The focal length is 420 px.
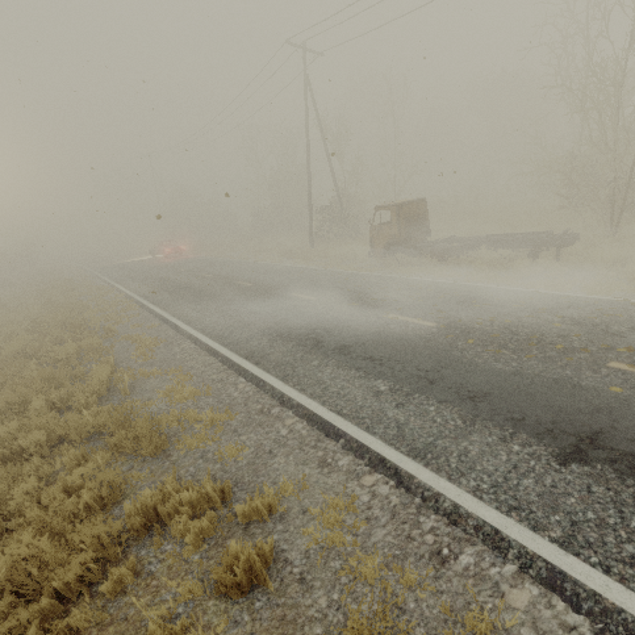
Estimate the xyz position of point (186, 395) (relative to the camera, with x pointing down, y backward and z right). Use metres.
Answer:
(1.51, -8.26, -2.53)

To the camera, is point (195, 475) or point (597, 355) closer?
point (195, 475)

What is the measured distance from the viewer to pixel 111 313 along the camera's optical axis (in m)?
17.8

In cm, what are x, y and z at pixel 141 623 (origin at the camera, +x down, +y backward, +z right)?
(272, -374, -155)

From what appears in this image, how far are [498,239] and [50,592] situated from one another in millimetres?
15694

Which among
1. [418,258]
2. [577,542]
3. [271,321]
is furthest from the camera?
[418,258]

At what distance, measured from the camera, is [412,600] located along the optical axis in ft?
11.3

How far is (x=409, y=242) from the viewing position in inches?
696

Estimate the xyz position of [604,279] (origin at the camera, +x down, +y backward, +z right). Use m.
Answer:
(-1.03, -11.13, 7.84)

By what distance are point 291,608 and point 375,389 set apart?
363 cm

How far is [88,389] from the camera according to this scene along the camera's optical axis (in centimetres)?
892

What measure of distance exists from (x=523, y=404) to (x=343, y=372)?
312 centimetres

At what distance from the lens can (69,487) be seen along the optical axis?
569 centimetres

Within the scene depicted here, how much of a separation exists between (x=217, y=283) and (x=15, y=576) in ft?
51.2

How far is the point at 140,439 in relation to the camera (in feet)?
20.7

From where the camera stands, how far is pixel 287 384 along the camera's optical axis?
25.2 feet

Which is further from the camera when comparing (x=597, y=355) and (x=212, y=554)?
(x=597, y=355)

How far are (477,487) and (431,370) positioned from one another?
284cm

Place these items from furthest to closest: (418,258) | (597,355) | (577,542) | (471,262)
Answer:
(418,258), (471,262), (597,355), (577,542)

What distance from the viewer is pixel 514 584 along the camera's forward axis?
338cm

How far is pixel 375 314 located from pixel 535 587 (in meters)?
7.55

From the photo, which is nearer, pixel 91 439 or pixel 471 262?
pixel 91 439
